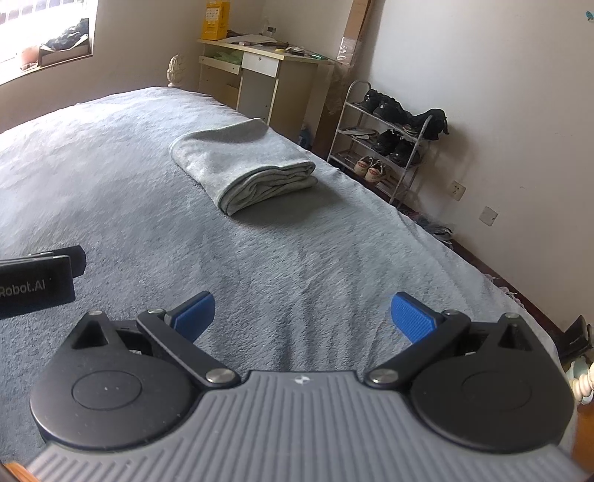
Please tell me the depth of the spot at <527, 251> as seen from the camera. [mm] 1100 millimeters.
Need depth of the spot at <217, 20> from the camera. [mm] 1326 millimeters.
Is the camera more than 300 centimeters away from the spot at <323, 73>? No.
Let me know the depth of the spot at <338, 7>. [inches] 50.5 inches.
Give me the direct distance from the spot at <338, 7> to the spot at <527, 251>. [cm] 178.5 centimeters.
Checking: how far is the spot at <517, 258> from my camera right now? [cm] 115.2 centimeters.
